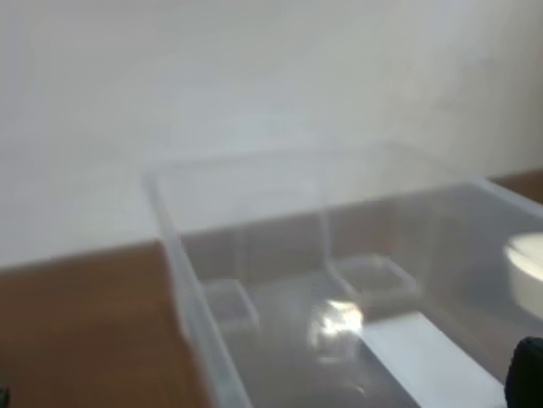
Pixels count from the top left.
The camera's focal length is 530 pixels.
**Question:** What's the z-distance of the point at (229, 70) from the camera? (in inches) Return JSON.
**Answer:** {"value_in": 24.7}

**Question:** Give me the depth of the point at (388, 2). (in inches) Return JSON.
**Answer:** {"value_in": 26.9}

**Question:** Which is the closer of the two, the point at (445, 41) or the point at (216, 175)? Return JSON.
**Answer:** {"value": "point at (216, 175)"}

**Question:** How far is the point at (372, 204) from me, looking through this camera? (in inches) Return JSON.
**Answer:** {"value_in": 23.2}

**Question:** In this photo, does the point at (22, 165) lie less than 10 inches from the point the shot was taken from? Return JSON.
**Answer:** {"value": false}

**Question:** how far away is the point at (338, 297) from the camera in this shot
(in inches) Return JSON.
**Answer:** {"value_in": 21.0}

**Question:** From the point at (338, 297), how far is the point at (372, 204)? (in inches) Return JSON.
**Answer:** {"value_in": 4.6}

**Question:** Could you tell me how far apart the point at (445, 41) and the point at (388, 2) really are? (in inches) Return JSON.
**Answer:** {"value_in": 4.5}

